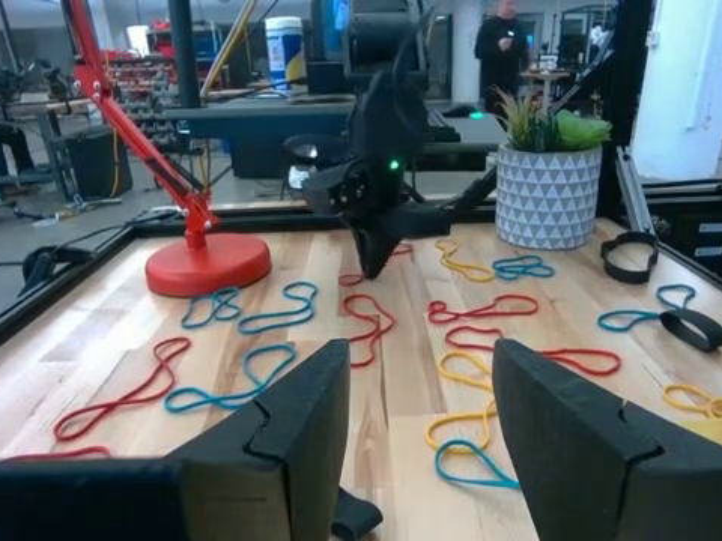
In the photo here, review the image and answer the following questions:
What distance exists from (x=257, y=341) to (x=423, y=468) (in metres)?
0.216

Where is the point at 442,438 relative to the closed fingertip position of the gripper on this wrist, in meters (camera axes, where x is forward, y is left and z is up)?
(0.228, -0.043, -0.097)

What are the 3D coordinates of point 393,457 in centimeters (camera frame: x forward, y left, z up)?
(32.4, -2.2, -12.6)

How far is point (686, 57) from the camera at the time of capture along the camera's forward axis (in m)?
3.300

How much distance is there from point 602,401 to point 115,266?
67.9 cm

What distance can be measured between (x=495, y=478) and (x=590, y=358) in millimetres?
166

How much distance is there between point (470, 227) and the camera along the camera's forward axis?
721 mm

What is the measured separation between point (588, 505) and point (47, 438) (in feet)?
1.327

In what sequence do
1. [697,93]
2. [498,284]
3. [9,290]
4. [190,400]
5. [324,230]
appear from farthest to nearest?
[697,93] → [9,290] → [324,230] → [498,284] → [190,400]

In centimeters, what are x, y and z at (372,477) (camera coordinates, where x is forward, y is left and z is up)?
(30.8, -0.7, -13.2)

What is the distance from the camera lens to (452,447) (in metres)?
0.329

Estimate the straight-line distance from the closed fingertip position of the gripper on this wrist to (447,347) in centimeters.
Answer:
34.2

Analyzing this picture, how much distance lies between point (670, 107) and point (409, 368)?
4.017 meters

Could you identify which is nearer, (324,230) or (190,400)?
(190,400)

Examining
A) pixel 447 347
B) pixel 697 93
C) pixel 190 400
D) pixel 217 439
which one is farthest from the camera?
pixel 697 93

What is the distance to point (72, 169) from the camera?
148.82 inches

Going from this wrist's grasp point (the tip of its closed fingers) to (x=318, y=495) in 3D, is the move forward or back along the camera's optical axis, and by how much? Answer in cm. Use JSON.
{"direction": "back", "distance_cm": 3.5}

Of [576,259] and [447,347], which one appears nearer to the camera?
[447,347]

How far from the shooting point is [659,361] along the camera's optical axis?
1.307 ft

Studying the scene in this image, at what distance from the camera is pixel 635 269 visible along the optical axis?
560 mm

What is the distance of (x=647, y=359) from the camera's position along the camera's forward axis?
1.318 ft

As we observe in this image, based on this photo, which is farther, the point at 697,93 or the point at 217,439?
the point at 697,93

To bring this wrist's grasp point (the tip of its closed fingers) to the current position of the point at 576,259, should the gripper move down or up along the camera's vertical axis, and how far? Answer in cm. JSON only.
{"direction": "up", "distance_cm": 3.4}

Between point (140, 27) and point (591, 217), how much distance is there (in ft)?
12.566

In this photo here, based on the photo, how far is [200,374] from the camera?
0.422 m

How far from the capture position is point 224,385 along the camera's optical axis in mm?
405

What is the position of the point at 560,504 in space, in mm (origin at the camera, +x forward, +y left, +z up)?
(73, -31, -36)
